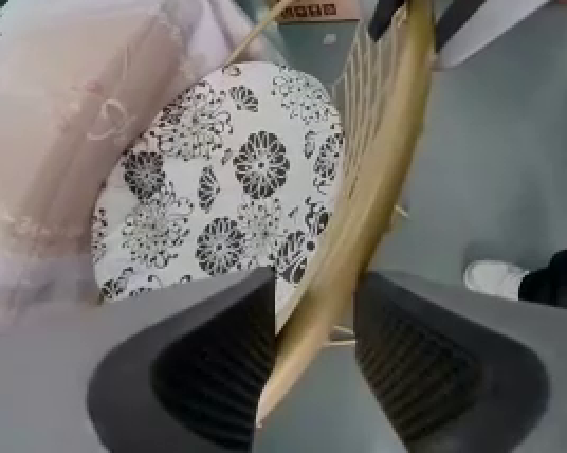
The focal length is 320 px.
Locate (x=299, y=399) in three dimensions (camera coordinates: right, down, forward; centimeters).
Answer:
(3.1, 42.0, 78.6)

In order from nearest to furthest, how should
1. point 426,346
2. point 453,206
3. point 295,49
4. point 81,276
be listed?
point 426,346 < point 81,276 < point 453,206 < point 295,49

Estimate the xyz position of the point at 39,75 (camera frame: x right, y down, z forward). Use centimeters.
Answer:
(-38.7, -20.1, 39.7)

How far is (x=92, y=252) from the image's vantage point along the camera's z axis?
42.0 centimetres

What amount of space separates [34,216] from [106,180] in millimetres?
102

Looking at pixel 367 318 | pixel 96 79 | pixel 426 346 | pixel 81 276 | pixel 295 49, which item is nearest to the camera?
pixel 426 346

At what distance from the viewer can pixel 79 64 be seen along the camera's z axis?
36.2 centimetres

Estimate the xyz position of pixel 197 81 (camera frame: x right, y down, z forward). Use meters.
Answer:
(-0.140, -0.219, 0.459)

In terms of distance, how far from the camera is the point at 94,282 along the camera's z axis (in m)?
0.438

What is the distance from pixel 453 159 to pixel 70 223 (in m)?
0.831

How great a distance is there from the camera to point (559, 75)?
0.679 m

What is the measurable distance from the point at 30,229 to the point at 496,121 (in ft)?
3.302

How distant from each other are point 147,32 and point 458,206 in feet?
2.489

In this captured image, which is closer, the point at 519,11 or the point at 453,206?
the point at 519,11

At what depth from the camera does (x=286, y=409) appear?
78.9 cm

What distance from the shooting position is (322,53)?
3.417 feet

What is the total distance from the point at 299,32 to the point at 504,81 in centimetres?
80.5

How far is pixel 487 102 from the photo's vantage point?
0.757 m

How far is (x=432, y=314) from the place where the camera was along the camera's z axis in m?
0.073

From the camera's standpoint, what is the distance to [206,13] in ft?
1.366

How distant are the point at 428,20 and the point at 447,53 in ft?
0.057

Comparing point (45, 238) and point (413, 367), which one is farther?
point (45, 238)
